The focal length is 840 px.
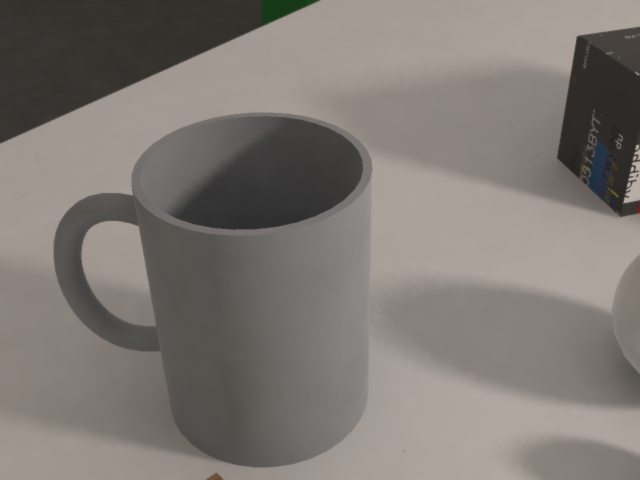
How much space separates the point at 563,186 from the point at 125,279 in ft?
0.773

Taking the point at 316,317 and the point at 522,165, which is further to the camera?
the point at 522,165

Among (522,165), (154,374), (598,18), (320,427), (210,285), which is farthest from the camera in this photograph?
(598,18)

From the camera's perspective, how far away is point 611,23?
2.118 feet

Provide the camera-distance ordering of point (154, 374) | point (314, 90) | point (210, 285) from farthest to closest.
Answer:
1. point (314, 90)
2. point (154, 374)
3. point (210, 285)

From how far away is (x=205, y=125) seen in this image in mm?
303

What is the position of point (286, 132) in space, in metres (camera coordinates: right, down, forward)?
(-0.012, -0.039, 0.309)

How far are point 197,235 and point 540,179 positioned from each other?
267 mm

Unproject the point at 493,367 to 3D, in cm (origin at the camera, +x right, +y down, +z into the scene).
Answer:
(7.1, 5.2, 34.4)

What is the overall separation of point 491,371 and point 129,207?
0.159 meters

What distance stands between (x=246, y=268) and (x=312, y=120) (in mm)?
75

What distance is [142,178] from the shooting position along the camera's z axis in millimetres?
277

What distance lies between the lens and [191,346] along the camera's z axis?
279 mm

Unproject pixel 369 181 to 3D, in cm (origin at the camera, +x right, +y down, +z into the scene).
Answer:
(1.6, -1.9, 26.8)

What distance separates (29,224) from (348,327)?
0.731ft

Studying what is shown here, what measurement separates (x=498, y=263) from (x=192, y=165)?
0.543ft

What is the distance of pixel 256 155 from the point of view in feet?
1.038

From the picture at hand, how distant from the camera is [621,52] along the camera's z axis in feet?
1.369

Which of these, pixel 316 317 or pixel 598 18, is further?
pixel 598 18

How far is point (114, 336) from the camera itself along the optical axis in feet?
1.053

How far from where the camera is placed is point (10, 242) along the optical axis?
0.423m

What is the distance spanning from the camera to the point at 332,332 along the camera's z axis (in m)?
0.279

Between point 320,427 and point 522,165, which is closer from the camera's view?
point 320,427
